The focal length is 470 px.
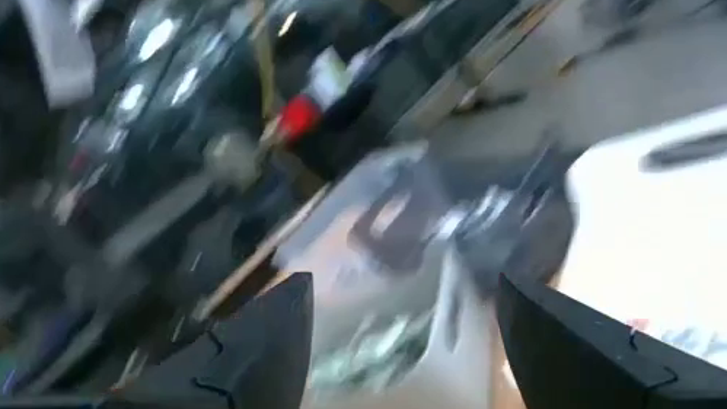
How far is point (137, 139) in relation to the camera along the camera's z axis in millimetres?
3177

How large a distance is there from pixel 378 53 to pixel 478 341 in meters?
2.947

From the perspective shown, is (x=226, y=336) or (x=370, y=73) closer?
(x=226, y=336)

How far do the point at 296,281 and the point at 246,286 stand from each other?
739 mm

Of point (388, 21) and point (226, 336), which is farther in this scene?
point (388, 21)

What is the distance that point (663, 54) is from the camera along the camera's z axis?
2.556m

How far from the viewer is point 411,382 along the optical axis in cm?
27.2

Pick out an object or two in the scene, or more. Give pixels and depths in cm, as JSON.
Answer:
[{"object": "bins", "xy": [394, 354], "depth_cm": 36.0}]

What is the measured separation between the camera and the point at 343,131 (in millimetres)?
4072

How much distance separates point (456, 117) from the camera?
3.944 meters

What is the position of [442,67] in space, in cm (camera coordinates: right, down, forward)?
(75.4, -130.8, 453.3)

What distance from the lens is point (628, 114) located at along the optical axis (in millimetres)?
2301

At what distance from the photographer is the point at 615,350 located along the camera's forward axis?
67mm

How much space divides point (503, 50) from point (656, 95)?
2310mm

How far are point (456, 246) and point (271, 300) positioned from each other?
0.326m

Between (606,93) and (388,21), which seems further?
(388,21)

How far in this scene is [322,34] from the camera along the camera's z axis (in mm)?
4220

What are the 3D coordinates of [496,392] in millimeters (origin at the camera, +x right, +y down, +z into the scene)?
(93, 132, 328)
